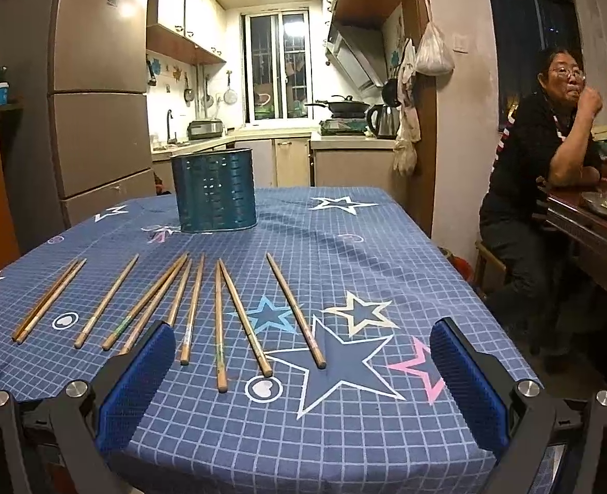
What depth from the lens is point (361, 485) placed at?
146mm

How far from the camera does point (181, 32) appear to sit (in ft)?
6.039

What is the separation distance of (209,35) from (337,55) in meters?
1.219

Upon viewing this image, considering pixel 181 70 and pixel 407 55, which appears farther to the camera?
pixel 181 70

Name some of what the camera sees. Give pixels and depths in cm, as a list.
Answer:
- tall grey refrigerator (96, 83): 84.6 cm
- teal perforated metal utensil holder (215, 192): 53.1 cm

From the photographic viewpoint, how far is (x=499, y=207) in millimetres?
983

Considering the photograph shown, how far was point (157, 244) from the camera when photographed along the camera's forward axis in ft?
1.655

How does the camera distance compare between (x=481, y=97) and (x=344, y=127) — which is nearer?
(x=481, y=97)

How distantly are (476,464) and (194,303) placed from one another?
29.7cm

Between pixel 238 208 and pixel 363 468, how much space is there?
1.531 ft

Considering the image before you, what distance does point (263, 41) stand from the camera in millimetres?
3074

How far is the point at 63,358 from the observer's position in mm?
226

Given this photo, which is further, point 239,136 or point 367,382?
point 239,136

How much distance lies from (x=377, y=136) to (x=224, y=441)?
70.25 inches

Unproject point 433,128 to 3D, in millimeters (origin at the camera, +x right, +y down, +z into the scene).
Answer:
(599, -536, 1299)

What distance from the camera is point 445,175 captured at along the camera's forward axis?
1.367 m

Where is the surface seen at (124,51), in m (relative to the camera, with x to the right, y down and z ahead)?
(-0.724, -0.774, 0.955)

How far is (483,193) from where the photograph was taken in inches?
55.23
